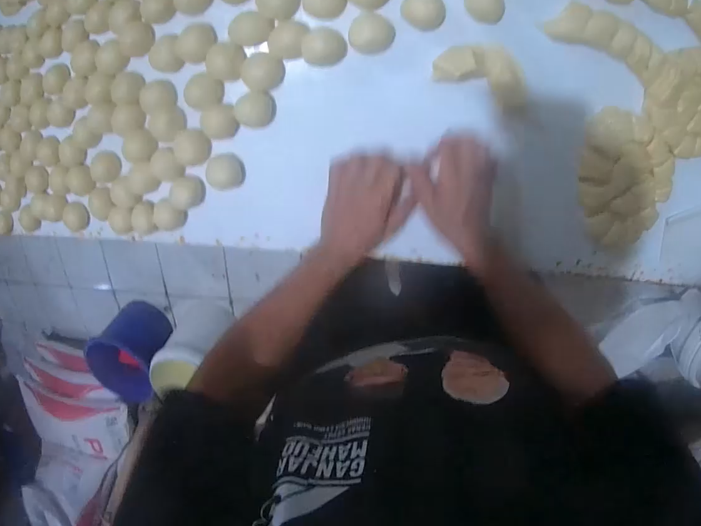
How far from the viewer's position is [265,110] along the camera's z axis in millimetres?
427

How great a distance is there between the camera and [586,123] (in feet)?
1.359

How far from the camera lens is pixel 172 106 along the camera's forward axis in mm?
413

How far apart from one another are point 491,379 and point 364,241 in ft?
0.720

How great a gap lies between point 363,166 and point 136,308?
1.537 meters

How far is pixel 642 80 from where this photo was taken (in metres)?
0.361

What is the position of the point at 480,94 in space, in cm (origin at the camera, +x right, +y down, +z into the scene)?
(15.0, -20.3, 40.8)

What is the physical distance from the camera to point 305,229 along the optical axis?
50.4cm

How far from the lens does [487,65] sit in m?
0.385

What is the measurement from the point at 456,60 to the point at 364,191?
0.608ft

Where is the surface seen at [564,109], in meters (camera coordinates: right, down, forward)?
(0.268, -0.201, 0.409)

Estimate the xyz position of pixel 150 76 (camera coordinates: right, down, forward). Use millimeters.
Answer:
(-264, -239, 407)

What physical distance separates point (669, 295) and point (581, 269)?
565 mm

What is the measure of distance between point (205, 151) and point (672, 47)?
650mm

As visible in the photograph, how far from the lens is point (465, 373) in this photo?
0.312m

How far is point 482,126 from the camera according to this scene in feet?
1.400

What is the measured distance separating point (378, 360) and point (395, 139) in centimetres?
25.3

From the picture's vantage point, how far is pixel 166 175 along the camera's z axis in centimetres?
47.0
